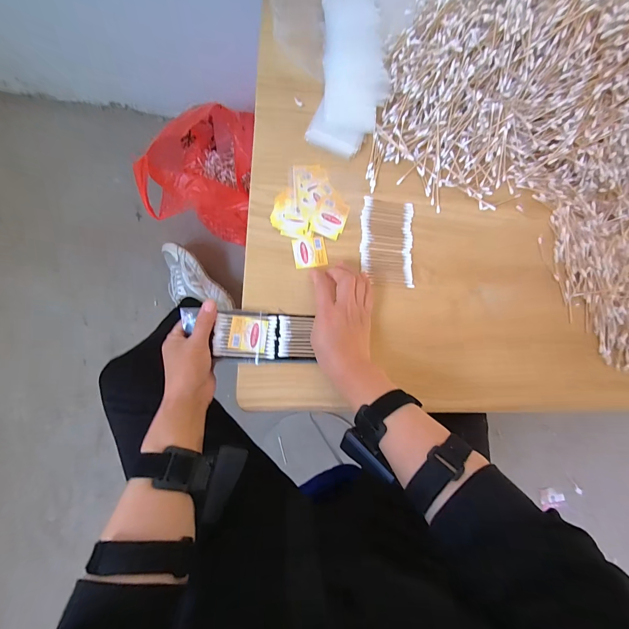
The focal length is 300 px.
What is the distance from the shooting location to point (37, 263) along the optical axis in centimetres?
81.8

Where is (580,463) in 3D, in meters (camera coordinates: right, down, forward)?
(0.897, 0.501, 1.026)

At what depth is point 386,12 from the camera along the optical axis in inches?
17.75

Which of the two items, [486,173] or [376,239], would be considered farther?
[486,173]

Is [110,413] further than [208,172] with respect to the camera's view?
No

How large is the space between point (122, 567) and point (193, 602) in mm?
87

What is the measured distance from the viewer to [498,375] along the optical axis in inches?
17.28

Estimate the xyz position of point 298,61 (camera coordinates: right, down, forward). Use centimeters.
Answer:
(-2.2, -36.0, 43.4)

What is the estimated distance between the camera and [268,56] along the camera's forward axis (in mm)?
423

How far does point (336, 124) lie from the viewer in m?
0.420

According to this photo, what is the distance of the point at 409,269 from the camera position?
1.371 feet

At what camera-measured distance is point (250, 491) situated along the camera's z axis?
0.387m

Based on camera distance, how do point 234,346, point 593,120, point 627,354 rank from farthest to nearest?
point 627,354, point 593,120, point 234,346

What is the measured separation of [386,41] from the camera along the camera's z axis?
0.445m

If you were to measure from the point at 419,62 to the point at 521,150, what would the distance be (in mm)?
200

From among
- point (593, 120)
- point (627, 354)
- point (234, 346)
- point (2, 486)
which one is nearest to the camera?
point (234, 346)

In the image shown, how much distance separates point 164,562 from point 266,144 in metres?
0.481

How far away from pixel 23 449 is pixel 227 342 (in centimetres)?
83.6

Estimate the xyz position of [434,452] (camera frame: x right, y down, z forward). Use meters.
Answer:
(0.101, 0.115, 0.255)

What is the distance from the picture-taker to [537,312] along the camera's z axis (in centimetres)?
45.1

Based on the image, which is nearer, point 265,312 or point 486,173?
point 265,312

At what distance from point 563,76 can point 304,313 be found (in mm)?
499

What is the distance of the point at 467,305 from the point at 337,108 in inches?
12.89
